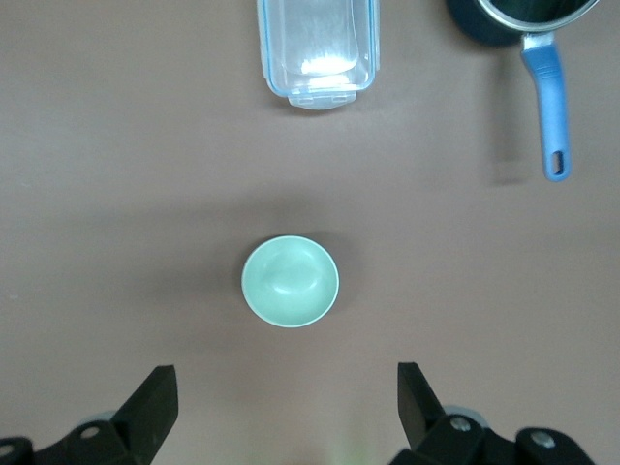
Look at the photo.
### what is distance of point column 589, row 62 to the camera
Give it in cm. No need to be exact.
50

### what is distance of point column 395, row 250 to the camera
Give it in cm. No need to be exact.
56

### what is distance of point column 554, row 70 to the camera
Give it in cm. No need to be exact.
43

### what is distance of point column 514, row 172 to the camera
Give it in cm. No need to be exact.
53

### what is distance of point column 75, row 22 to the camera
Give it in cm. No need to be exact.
49

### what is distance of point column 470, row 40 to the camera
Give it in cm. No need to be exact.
50

